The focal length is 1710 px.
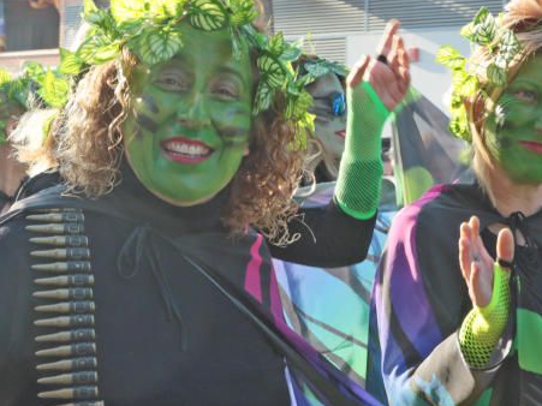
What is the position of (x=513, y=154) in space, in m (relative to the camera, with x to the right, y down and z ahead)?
(0.56, -0.11, 3.99)

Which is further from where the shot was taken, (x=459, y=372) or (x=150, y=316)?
(x=459, y=372)

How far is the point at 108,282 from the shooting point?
3.02 m

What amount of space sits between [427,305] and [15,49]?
3408 centimetres

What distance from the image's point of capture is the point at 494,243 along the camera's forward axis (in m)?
3.93

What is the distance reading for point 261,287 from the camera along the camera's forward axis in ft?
10.7

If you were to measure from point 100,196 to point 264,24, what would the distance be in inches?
22.8

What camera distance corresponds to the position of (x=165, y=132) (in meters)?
3.12

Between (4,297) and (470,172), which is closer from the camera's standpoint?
(4,297)

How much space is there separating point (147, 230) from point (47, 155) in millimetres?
367

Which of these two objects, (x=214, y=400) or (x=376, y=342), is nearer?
(x=214, y=400)

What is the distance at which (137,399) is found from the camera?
2939 mm

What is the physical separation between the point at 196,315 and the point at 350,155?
3.05ft

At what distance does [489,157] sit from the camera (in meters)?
4.07

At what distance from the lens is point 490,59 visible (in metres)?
4.09

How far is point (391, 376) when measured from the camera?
385 centimetres

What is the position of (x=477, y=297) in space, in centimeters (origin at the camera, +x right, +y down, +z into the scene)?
(43, 20, 359)

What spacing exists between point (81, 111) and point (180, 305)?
0.45 m

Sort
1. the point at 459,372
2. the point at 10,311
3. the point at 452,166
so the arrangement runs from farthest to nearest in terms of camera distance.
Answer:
1. the point at 452,166
2. the point at 459,372
3. the point at 10,311

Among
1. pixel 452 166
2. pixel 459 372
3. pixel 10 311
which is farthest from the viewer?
pixel 452 166

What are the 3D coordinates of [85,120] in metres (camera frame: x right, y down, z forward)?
(-0.34, -0.15, 3.18)

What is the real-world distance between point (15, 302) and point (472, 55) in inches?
65.1

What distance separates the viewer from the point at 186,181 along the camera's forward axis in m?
3.13
